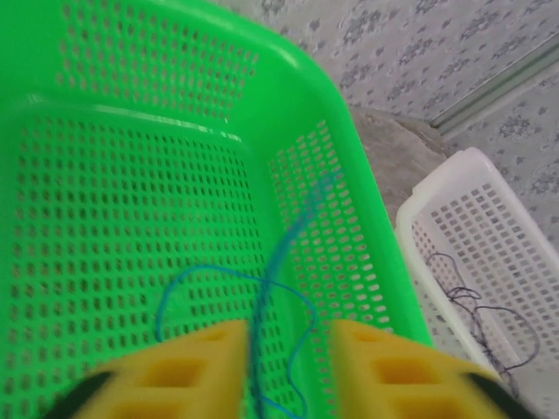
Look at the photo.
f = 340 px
Question: Is the green basket at (131, 131) located at the right of the gripper, in this picture?
Answer: nope

Question: Determine the axial distance between the fingertips and the green basket at (131, 131). Measure in mm. Answer in a sentence.
Answer: Ignoring sideways offset, the green basket at (131, 131) is ahead of the fingertips along the approach axis by 196 mm.

Question: wrist camera: gripper needs up or down to point at the green basket at (131, 131)? Answer in a sentence.
Answer: In the wrist camera image, pointing straight at the green basket at (131, 131) requires the gripper to move up.

